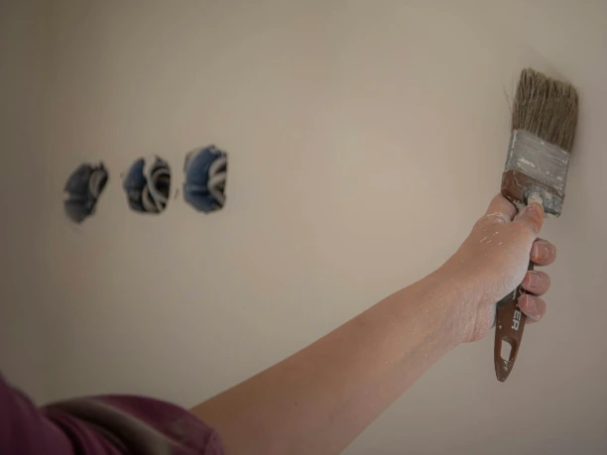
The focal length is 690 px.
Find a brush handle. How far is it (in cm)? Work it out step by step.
Pixel: (508, 331)
Opposite edges: (500, 382), (530, 261)
Apparent size = sqrt((530 - 500)^2 + (382 - 261)^2) = 125 px
Real size: about 9.1 cm
Distance = focal length * real size / apparent size = 690 * 9.1 / 125 = 50.2 cm
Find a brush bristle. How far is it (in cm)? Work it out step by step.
Pixel: (546, 108)
Opposite edges: (520, 75), (572, 147)
Apparent size = sqrt((572 - 520)^2 + (147 - 75)^2) = 89 px
Real size: about 6.8 cm
Distance = focal length * real size / apparent size = 690 * 6.8 / 89 = 52.7 cm
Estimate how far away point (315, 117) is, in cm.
63.0
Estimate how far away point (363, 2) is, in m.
0.611
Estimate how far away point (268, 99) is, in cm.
65.3
